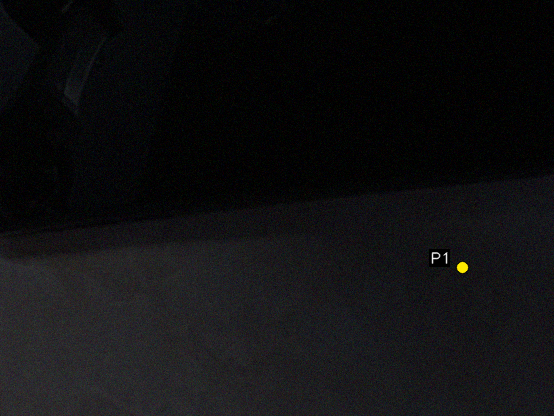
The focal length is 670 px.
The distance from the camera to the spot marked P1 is 10.0 centimeters.
